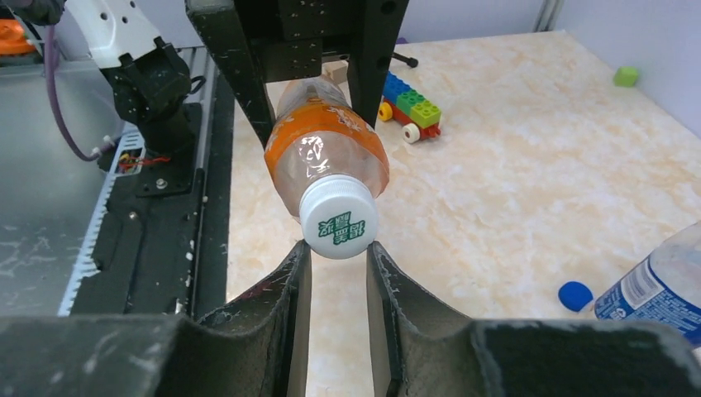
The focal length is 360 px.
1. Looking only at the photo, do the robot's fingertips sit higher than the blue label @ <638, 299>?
yes
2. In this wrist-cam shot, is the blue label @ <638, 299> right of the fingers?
yes
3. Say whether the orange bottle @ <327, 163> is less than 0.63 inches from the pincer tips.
no
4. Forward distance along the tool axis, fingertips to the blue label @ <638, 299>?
1.1 inches
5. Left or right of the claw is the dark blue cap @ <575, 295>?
right
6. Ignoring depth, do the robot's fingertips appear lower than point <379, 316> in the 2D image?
no
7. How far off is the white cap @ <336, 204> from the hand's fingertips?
0.9 inches
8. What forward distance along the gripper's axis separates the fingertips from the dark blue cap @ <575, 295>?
3.2 inches
